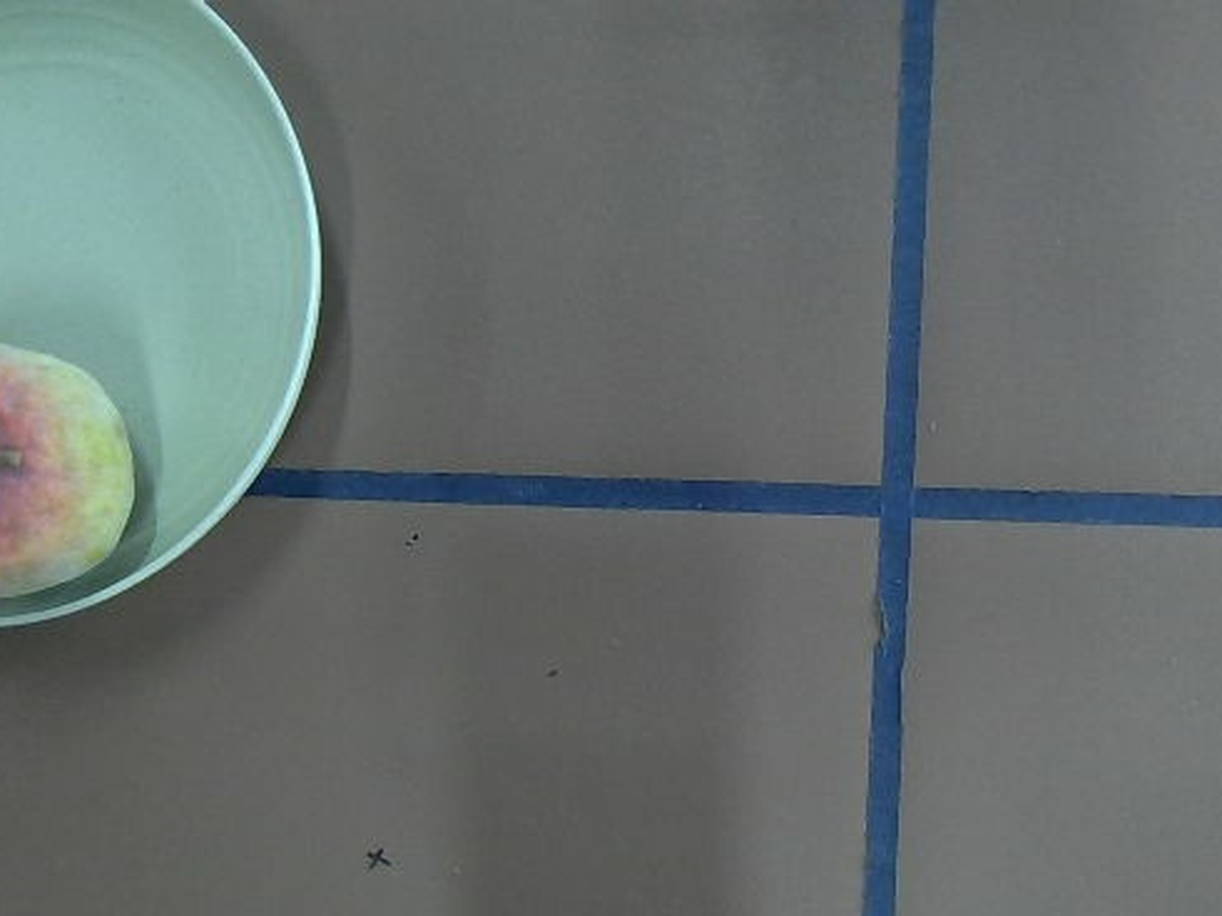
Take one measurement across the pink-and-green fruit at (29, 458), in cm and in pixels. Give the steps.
Actual size ~ 7.1 cm
Edges: (29, 352), (29, 591)
Apparent size = 591 - 352 = 239 px
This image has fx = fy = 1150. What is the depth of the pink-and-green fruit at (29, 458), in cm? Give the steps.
Distance = focal length * actual size / apparent size = 1150 * 7.1 / 239 = 34.2 cm
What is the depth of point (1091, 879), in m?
0.36
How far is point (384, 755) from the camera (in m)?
0.38
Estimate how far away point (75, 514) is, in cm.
33.9
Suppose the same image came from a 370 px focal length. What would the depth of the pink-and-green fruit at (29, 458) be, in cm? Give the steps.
Distance = focal length * actual size / apparent size = 370 * 7.1 / 239 = 11.0 cm
